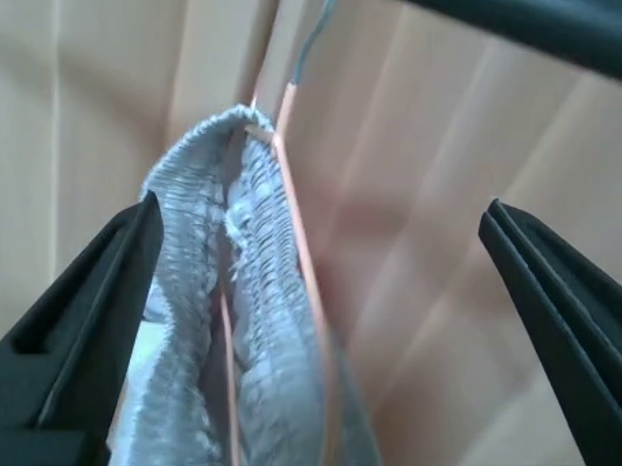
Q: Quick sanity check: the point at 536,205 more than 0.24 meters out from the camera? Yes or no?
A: yes
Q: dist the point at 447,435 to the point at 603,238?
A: 0.302 meters
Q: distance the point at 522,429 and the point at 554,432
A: 0.033 meters
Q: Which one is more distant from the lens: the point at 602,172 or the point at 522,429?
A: the point at 522,429
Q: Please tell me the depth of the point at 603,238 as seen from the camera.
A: 0.382 meters
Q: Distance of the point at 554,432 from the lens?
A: 0.503 meters
